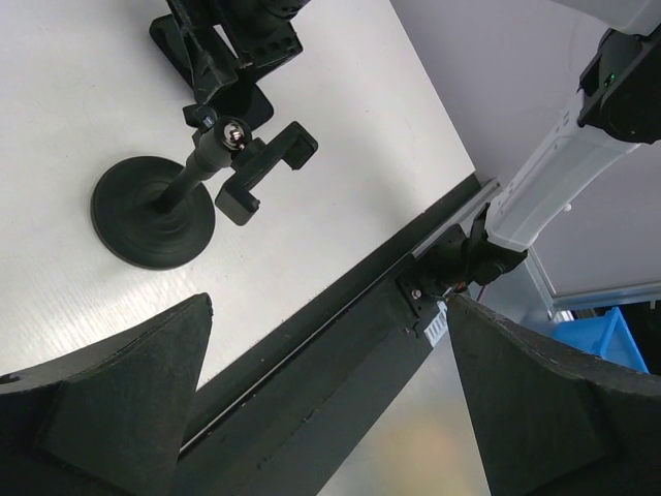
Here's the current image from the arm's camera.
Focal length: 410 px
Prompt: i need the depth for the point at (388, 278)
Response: It's roughly 566 millimetres from the lens.

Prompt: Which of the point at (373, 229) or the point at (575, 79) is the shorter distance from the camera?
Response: Closer: the point at (373, 229)

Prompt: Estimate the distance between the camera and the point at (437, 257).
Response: Looks like 601 millimetres.

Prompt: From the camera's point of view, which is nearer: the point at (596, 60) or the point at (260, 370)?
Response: I'd say the point at (596, 60).

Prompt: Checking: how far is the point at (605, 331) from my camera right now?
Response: It's roughly 731 millimetres from the lens.

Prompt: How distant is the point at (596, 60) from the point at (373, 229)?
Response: Roughly 314 millimetres.

